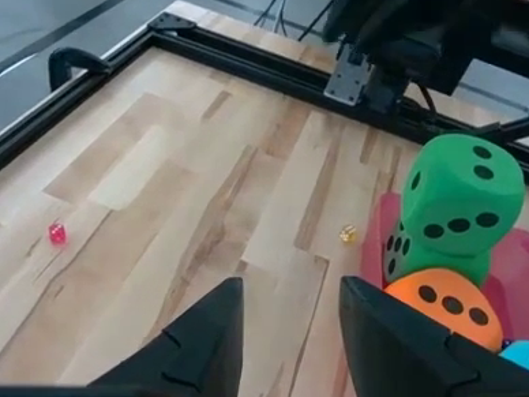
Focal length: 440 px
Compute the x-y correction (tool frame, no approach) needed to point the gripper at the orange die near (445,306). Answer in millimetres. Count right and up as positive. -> (+145, -136)
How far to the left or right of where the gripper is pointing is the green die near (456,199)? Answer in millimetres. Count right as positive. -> +147
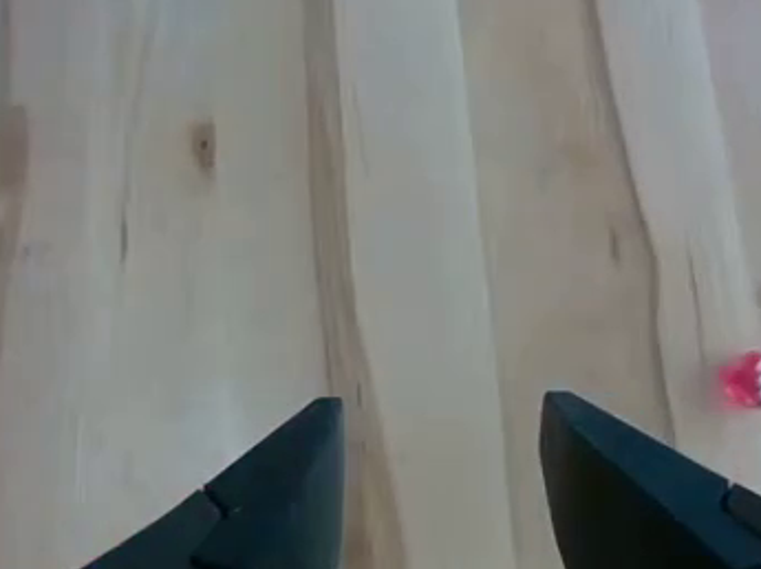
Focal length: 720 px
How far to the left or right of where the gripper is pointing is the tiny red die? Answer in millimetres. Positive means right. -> +104
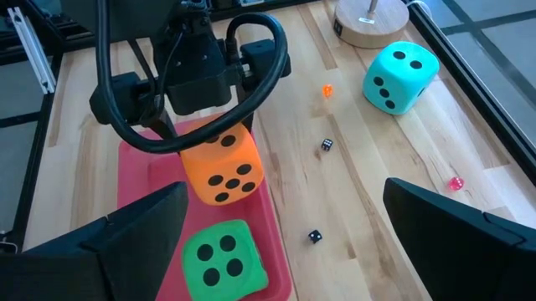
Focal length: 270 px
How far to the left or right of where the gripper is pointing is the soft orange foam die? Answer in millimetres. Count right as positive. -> -57
